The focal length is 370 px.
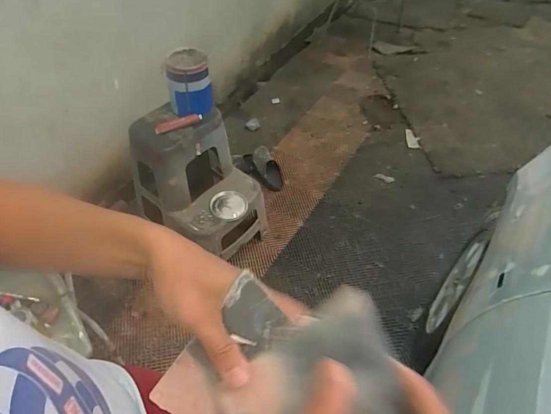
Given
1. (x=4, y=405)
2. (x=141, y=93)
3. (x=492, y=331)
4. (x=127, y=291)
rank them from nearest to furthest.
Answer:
(x=4, y=405) → (x=492, y=331) → (x=127, y=291) → (x=141, y=93)

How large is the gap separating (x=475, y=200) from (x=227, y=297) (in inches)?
76.06

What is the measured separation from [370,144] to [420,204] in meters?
0.50

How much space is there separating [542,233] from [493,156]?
1.44 meters

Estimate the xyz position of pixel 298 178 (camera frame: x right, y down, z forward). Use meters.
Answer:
(0.112, -0.159, 2.063)

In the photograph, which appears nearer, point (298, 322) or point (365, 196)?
point (298, 322)

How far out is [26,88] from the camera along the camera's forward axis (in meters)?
1.24

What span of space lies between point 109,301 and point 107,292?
0.150 feet

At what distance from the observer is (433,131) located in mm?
2236

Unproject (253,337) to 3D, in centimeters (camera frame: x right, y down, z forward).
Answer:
(-1.9, 10.5, 29.8)

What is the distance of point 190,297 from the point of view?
0.29m

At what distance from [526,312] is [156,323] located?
1187 millimetres

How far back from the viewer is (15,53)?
1156 mm

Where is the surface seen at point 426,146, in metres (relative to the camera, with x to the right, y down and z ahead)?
(0.830, -0.339, 2.195)

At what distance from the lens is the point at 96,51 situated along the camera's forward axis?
147.0 cm

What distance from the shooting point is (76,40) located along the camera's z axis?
1.36m

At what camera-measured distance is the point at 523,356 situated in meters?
0.67

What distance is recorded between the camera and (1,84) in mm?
1148

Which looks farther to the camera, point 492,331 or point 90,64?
point 90,64

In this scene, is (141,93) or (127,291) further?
(141,93)

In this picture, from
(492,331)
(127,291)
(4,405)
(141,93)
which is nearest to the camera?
(4,405)

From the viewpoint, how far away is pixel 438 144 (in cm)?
218.9

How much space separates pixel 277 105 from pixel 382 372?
2.30 m
